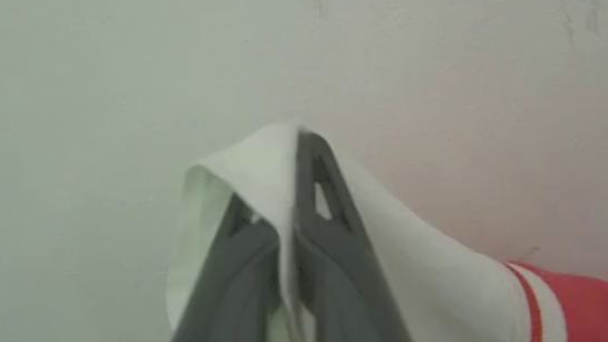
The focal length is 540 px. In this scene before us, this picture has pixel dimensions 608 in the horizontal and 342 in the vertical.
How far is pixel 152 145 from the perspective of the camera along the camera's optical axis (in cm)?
20.3

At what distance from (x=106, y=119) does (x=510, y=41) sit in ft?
0.478

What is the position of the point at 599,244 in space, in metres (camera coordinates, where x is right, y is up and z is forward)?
(0.121, -0.030, 0.231)

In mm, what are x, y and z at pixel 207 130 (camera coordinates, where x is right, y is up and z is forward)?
(-36, 14, 200)

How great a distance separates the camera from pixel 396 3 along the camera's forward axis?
177 mm

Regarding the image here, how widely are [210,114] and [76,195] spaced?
0.063m

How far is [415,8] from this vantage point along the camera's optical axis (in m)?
0.178

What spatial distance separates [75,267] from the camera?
232mm

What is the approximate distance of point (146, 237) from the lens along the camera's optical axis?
224mm

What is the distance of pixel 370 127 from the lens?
201mm

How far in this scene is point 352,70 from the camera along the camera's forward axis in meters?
0.189

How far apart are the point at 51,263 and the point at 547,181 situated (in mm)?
200

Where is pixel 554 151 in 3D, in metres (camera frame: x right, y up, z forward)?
(0.094, 0.007, 0.207)

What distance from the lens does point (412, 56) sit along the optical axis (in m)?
0.187

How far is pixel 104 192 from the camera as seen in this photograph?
21.3 cm

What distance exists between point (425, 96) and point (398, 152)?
0.080ft

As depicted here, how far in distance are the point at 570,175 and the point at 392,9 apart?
9.9cm
